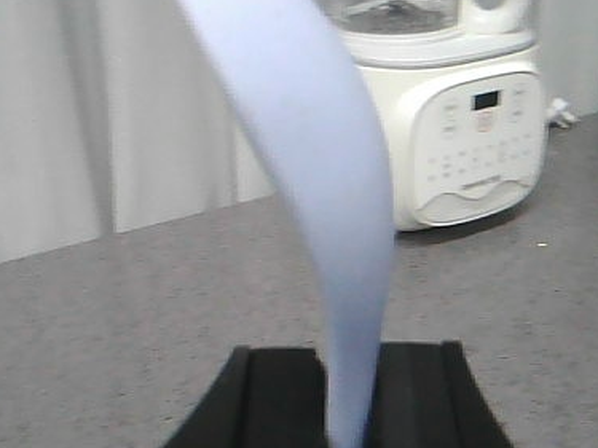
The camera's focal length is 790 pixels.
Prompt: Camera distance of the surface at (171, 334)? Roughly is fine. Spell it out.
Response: sixty-two centimetres

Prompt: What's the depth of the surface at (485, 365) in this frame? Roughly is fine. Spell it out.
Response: fifty-six centimetres

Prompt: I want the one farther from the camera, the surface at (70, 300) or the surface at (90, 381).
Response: the surface at (70, 300)

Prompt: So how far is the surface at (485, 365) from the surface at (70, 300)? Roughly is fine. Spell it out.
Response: thirty-four centimetres

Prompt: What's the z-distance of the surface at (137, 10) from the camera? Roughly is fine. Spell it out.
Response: sixty-nine centimetres

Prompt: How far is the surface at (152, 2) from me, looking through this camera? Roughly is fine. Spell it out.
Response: seventy centimetres

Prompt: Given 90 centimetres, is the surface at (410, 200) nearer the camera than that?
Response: yes

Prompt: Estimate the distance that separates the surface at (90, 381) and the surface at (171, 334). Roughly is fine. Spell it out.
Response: seven centimetres

